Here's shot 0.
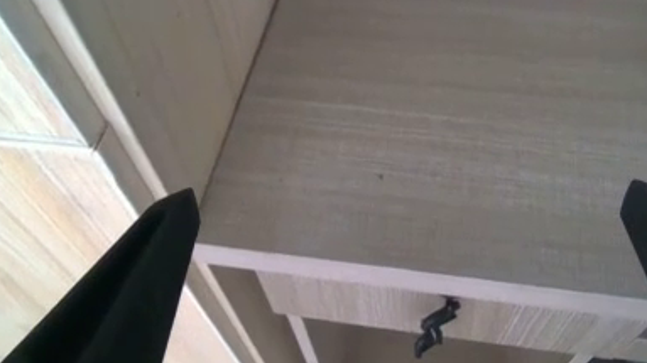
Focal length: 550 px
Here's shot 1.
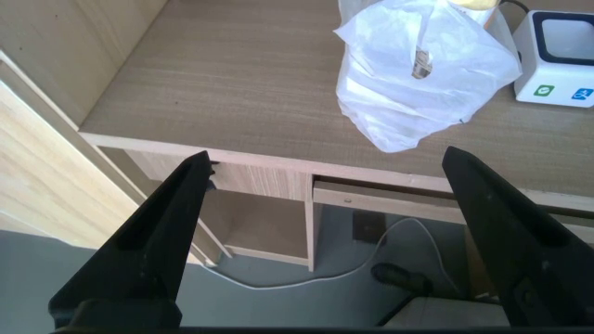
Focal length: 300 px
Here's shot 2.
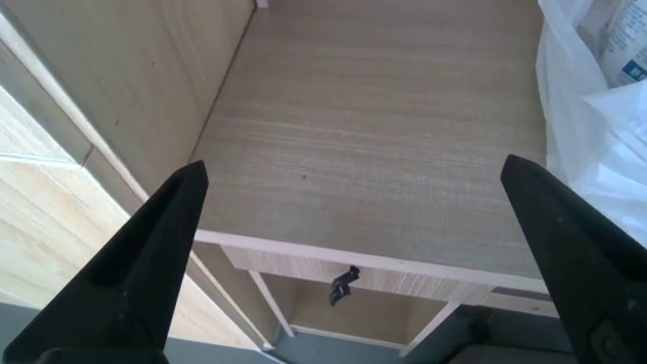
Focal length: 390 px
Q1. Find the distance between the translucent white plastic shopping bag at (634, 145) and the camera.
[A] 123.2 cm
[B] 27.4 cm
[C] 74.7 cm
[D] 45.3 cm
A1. [B] 27.4 cm

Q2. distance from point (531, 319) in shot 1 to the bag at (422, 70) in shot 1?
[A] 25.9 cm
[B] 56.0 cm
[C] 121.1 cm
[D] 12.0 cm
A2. [A] 25.9 cm

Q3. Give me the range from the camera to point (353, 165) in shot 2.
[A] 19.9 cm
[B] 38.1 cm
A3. [B] 38.1 cm

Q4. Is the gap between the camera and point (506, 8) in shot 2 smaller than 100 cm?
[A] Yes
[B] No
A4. [A] Yes

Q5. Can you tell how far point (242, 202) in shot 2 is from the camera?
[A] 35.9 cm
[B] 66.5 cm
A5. [A] 35.9 cm

